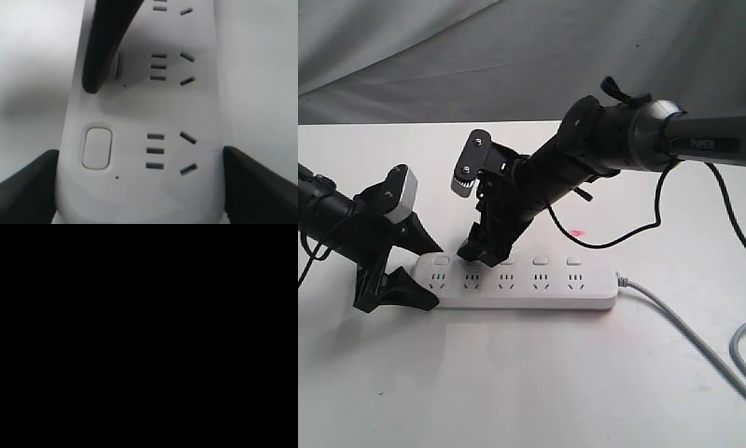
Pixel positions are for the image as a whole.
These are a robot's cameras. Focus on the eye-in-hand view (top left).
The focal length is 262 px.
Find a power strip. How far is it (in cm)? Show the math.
Location: (139, 103)
Endpoints: (66, 114), (220, 114)
Size in the image = 220 - 66 = 154 px
True size ≈ 6.9 cm
Distance from the camera = focal length × true size / size in the image = 262 × 6.9 / 154 = 11.7 cm
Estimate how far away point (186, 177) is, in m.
0.11
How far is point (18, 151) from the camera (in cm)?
13.9
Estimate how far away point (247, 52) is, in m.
0.17
